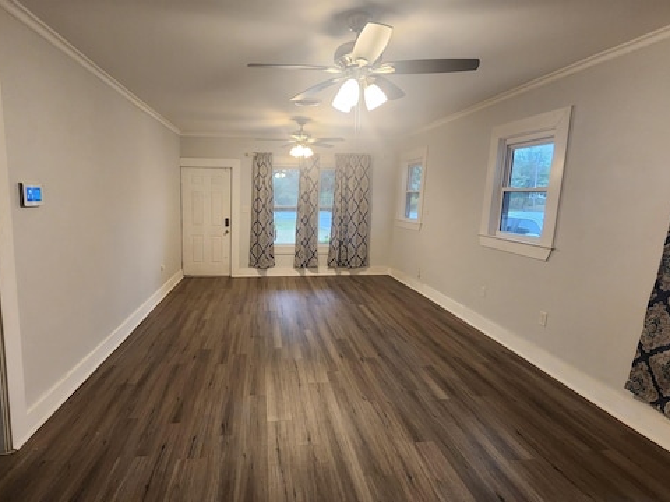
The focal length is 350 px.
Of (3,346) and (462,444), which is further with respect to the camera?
(462,444)

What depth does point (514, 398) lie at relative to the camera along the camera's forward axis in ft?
8.95

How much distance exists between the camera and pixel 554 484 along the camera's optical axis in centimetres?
193

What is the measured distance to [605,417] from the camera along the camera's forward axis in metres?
2.57

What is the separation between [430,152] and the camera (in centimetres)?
519

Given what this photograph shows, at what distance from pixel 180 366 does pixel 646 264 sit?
3343mm

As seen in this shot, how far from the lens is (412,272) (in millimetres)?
5739

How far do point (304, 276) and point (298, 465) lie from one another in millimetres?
4446

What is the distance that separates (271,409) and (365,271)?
438 cm

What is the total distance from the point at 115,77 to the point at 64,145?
1.01 metres

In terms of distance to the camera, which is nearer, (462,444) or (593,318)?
(462,444)

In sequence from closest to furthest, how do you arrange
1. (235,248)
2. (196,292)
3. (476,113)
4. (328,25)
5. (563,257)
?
(328,25) → (563,257) → (476,113) → (196,292) → (235,248)

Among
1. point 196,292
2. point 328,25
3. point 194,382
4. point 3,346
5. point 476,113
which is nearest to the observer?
point 3,346

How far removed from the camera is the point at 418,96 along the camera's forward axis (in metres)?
3.64

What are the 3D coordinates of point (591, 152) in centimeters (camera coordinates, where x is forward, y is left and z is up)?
(284, -185, 72)

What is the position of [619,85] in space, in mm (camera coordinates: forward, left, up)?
(2625, -1883, 1115)

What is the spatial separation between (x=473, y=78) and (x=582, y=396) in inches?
103

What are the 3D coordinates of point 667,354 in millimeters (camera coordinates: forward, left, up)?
(2284, -1894, -601)

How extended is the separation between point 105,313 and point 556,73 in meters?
4.23

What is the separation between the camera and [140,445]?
1.88 meters

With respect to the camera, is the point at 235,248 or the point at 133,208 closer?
the point at 133,208

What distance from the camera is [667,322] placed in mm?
2282

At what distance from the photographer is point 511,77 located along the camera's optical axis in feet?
10.3
